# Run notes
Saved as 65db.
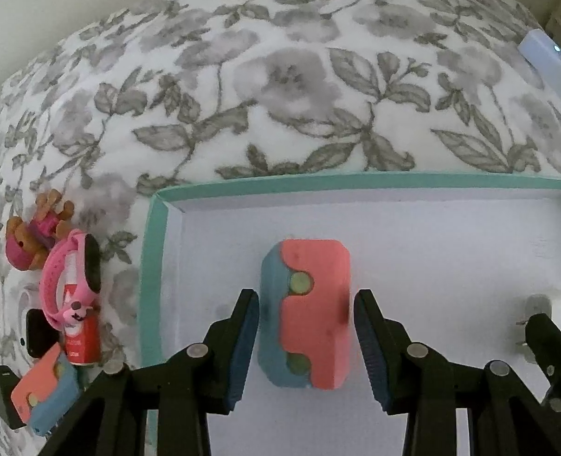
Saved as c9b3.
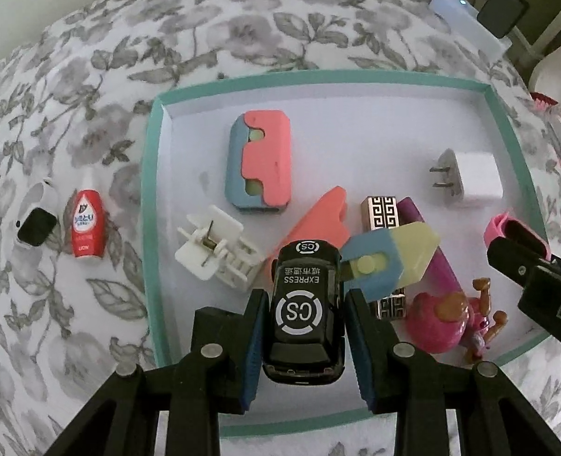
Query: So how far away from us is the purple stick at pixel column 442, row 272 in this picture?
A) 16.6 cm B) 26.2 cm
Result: A
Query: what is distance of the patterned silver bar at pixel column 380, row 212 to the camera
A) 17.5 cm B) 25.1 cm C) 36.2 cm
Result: A
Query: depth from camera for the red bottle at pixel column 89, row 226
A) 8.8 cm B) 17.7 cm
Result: B
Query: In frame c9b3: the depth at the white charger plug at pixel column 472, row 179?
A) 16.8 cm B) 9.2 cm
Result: A
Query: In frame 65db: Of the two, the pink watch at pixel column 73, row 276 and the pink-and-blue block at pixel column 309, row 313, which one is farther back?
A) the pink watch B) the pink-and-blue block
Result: A
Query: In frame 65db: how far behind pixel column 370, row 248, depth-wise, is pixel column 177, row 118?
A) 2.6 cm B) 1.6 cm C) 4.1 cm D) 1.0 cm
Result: C
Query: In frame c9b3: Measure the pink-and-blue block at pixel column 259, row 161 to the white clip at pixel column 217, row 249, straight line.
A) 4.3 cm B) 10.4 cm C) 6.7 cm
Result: C
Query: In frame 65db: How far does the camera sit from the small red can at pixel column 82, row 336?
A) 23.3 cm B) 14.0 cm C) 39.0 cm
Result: B
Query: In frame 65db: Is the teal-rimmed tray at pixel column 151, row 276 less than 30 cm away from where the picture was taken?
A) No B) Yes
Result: B
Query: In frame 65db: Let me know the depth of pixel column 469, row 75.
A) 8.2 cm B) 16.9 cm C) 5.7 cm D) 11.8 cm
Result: B
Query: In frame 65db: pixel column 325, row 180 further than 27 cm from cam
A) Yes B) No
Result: B
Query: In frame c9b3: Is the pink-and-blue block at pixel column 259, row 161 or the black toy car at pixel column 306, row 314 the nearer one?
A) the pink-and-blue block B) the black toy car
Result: B
